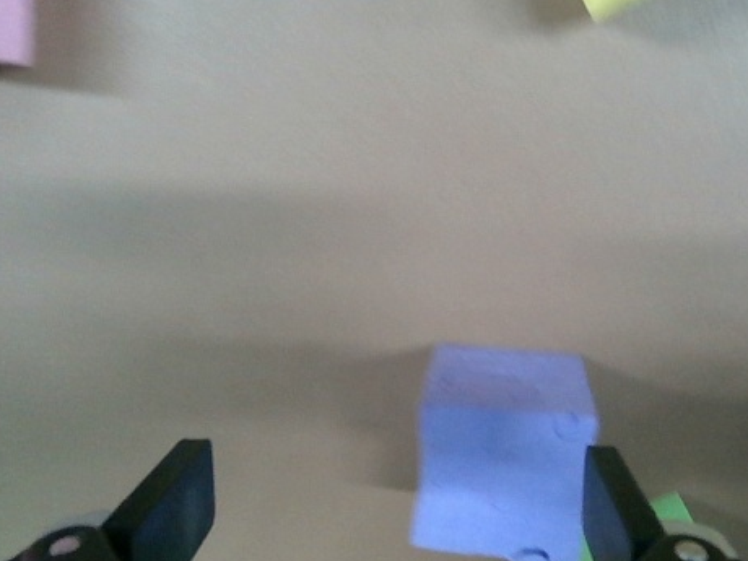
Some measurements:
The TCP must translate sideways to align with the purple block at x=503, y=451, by 1.2 inches right.
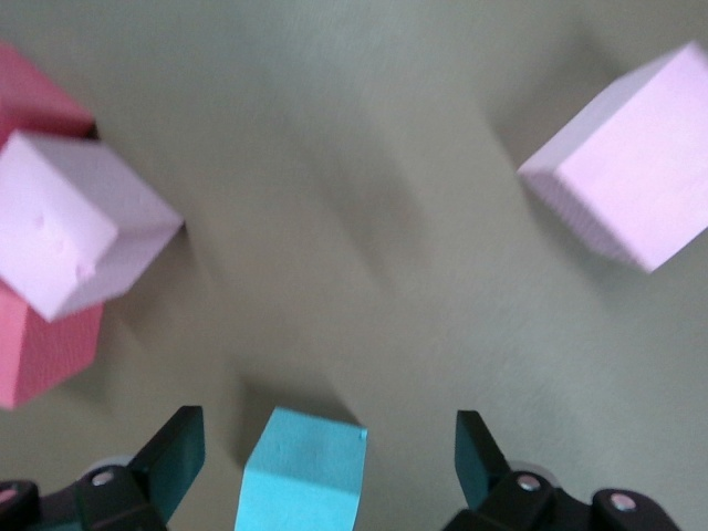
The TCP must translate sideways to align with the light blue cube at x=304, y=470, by 0.7 inches left.
